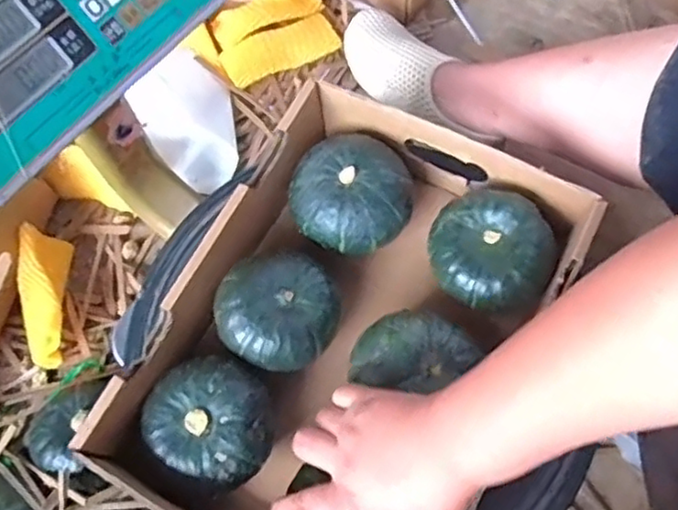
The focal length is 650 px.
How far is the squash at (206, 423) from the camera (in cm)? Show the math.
Edges: (209, 355), (210, 487)
Actual size ≈ 9.9 cm
Apparent size = sqrt((210 - 209)^2 + (487 - 355)^2) = 132 px
Depth = focal length * actual size / apparent size = 650 * 9.9 / 132 = 48.8 cm
